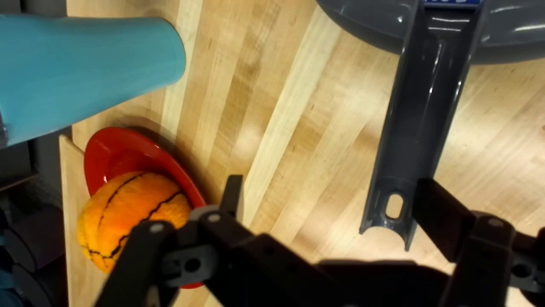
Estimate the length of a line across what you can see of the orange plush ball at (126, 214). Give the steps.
True span ≈ 12.6 cm
Opposite edges: (80, 244), (175, 184)
Span in pixels = √((175 − 80)² + (244 − 184)²) = 112 px
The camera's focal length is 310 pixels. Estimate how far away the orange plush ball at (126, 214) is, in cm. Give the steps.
Distance = focal length × true span / span in pixels = 310 × 12.6 / 112 = 34.9 cm
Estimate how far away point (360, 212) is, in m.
0.291
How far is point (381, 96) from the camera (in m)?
0.243
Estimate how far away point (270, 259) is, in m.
0.086
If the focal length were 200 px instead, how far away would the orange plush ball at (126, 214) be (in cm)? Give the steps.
Distance = focal length × true span / span in pixels = 200 × 12.6 / 112 = 22.5 cm
